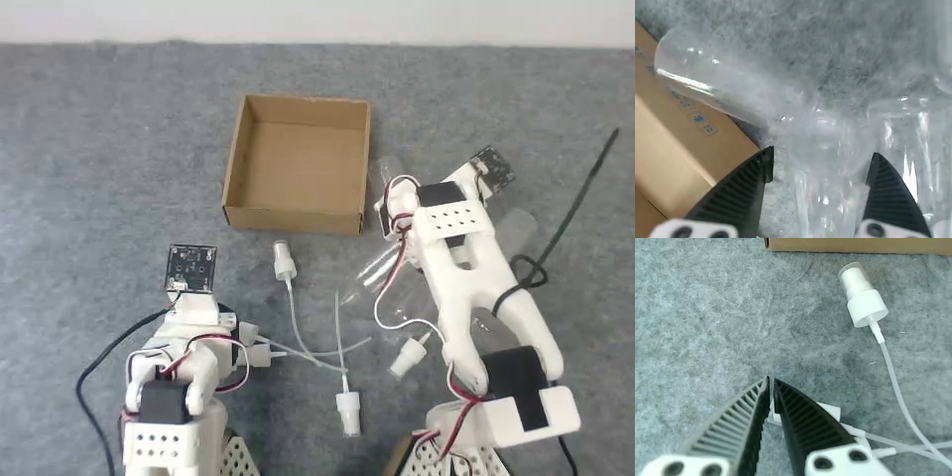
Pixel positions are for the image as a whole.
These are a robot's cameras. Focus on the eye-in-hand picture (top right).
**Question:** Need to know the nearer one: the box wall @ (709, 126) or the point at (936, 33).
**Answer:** The point at (936, 33).

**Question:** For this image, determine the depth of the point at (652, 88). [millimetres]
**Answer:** Approx. 141 millimetres.

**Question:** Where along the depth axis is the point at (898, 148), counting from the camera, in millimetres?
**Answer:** Approx. 151 millimetres.

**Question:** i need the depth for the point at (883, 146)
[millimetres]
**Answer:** Approx. 154 millimetres.

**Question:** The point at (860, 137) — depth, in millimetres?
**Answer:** Approx. 157 millimetres.

